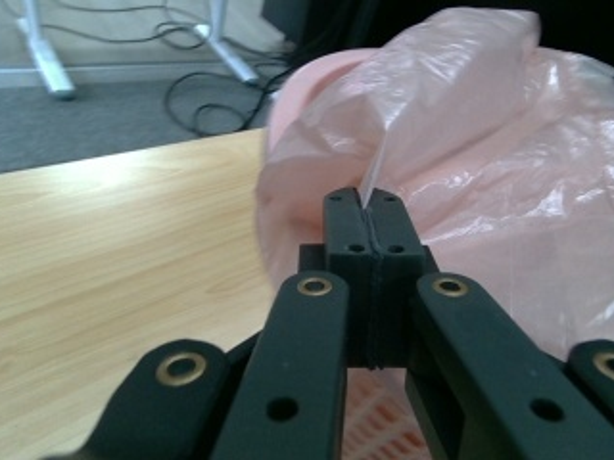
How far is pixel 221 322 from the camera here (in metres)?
0.381

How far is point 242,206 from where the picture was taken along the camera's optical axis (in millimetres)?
488

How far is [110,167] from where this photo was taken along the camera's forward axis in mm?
470

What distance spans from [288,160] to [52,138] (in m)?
1.435

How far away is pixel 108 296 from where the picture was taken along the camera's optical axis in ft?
1.208

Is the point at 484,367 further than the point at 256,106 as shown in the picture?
No

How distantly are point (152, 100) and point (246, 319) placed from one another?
144.3cm

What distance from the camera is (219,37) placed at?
1963mm

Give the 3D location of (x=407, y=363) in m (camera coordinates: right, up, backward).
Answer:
(0.021, -0.027, -0.084)

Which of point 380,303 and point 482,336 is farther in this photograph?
point 380,303

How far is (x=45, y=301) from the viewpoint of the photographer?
1.147ft

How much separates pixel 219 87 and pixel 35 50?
652 millimetres

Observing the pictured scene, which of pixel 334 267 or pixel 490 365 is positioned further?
pixel 334 267

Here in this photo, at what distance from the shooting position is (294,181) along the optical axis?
0.493 feet

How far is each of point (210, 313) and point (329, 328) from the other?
33.7cm

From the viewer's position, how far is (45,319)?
0.340 m

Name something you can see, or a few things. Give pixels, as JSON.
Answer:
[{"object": "film", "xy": [547, 192]}]

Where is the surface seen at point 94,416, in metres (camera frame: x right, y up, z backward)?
(-0.151, -0.133, -0.304)
